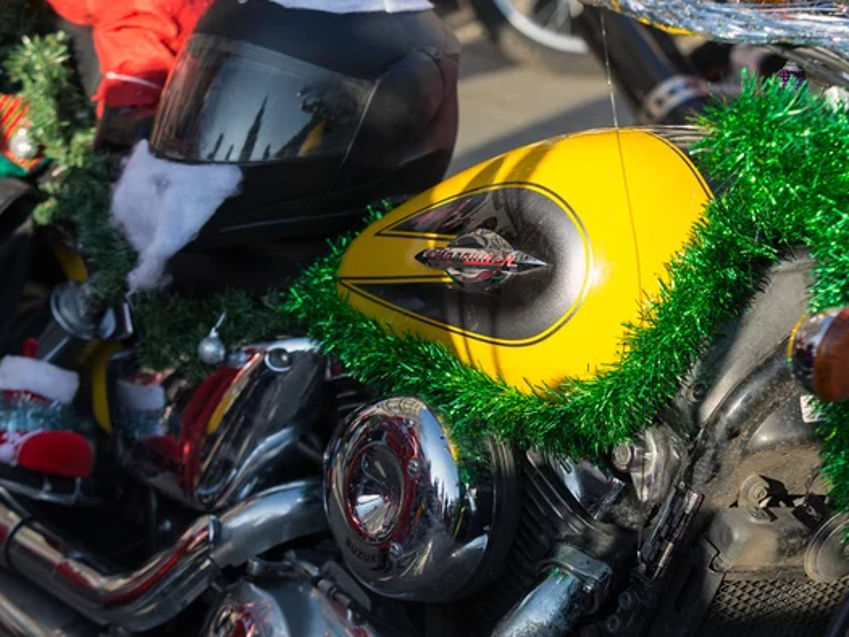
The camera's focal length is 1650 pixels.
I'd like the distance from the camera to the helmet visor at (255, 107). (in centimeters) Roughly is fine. 210 cm
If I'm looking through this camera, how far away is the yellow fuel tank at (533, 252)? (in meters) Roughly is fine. 1.78 m
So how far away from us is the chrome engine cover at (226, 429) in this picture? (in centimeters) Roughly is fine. 210 cm
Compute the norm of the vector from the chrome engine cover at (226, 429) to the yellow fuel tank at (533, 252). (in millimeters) 540 mm
